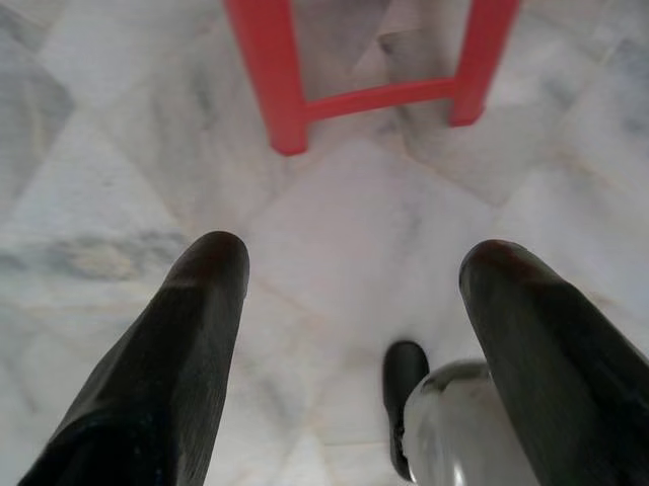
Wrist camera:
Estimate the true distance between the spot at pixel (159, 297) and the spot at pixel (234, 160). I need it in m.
Roughly 0.637 m.
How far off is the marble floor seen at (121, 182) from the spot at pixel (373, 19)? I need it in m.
Approximately 0.507 m.
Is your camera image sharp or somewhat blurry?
The image is somewhat blurry, with soft detail on the floor.
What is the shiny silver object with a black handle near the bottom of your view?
It looks like a metal cup or pot with a black handle.
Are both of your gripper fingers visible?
Yes, both are visible.
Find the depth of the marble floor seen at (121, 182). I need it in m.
Roughly 0.700 m.
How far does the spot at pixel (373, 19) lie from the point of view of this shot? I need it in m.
Roughly 0.676 m from the viewpoint.
